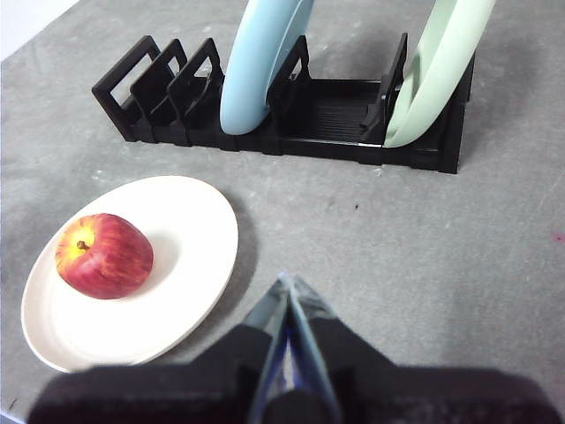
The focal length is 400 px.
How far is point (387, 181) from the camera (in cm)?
38.1
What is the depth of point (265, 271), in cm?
34.9
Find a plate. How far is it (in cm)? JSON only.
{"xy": [75, 331], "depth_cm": 34.4}
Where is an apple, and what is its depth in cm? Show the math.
Position in the image: (104, 255)
Edges: (64, 233), (145, 280)
Size in the image = √((145 − 64)² + (280 − 233)²) = 94 px
Actual size ≈ 7.6 cm
Distance = focal length × actual size ÷ size in the image = 400 × 7.6 ÷ 94 = 32.3 cm
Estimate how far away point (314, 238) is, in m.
0.359
